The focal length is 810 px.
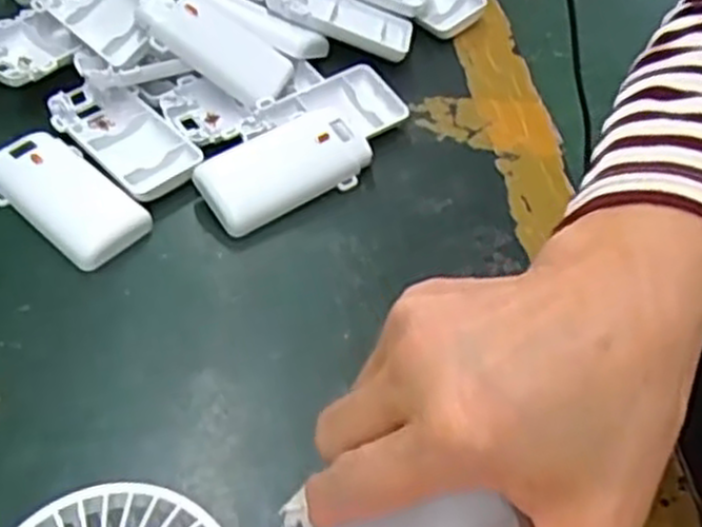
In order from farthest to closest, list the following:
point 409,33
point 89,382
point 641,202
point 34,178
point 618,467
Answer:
1. point 409,33
2. point 34,178
3. point 89,382
4. point 641,202
5. point 618,467

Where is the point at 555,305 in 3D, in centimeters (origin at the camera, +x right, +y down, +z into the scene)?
(5.7, 1.1, 24.0)

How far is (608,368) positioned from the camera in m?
0.225

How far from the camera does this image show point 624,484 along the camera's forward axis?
223 millimetres

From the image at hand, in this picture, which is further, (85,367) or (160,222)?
(160,222)

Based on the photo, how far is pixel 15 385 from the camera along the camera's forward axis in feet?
1.125

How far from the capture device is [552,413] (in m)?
0.220

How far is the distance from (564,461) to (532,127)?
0.960 feet

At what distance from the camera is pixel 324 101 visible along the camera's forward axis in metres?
0.456

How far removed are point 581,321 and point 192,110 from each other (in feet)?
0.956

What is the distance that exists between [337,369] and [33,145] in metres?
0.202

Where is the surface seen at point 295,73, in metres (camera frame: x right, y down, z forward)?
(-0.033, -0.113, 0.475)

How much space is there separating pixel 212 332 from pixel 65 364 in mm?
65

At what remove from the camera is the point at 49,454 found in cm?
32.5

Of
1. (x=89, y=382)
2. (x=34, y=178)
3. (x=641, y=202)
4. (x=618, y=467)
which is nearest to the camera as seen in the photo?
(x=618, y=467)

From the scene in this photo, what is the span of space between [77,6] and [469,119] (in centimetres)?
24.3

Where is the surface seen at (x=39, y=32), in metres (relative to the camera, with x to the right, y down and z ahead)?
(-0.187, -0.139, 0.464)

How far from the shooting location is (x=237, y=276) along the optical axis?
1.283 ft

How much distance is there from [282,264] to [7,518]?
161 millimetres

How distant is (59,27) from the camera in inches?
18.28

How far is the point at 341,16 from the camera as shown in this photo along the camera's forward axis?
510 millimetres

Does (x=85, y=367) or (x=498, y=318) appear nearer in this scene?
(x=498, y=318)
